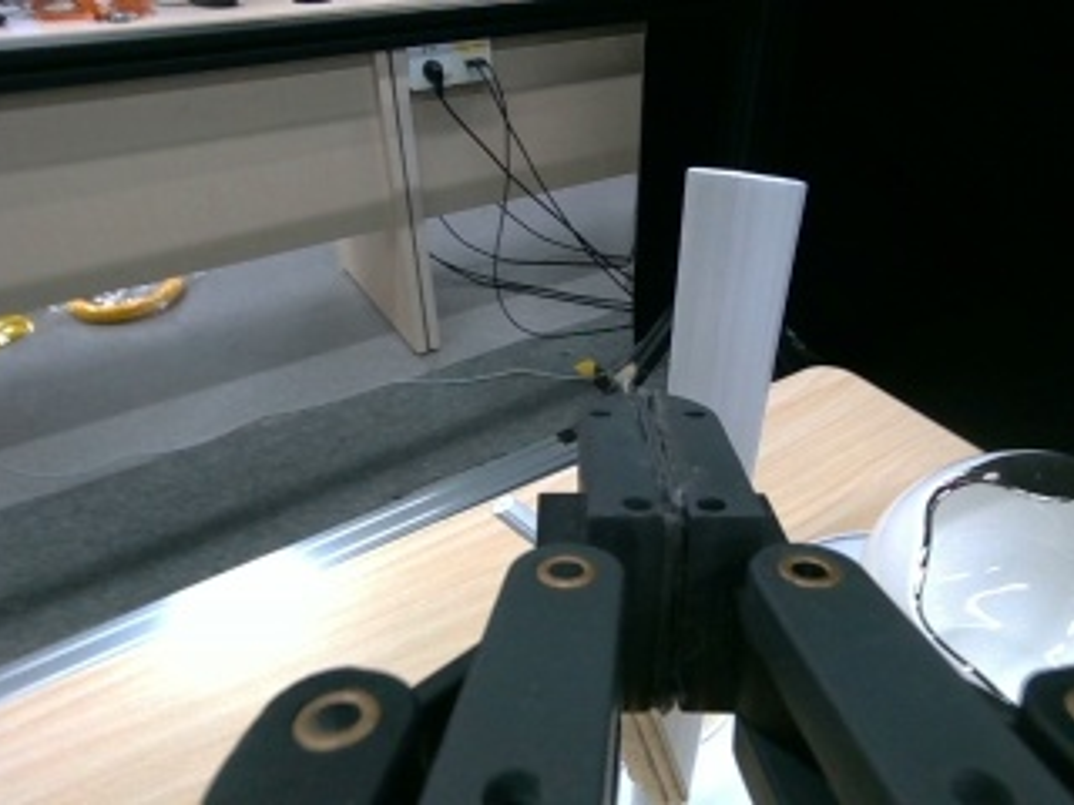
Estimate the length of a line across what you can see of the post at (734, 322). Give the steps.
True size ≈ 2.1 cm
Edges: (673, 314), (779, 329)
Apparent size = √((779 − 673)² + (329 − 314)²) = 107 px
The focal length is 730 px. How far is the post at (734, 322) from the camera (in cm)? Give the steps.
Depth = focal length × true size / apparent size = 730 × 2.1 / 107 = 14.3 cm
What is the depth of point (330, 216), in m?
1.45
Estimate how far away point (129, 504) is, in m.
1.37
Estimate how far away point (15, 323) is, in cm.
186.2
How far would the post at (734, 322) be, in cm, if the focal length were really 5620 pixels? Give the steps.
Depth = focal length × true size / apparent size = 5620 × 2.1 / 107 = 110.3 cm
